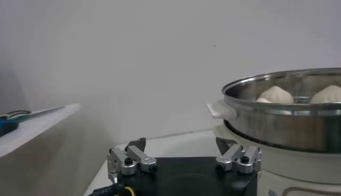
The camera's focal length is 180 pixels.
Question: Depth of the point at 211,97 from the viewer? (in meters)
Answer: About 0.683 m

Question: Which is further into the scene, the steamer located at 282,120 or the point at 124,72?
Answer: The point at 124,72

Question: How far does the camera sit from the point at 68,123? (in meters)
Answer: About 0.707 m

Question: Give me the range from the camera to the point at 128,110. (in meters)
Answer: About 0.694 m

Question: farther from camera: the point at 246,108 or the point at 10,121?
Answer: The point at 10,121

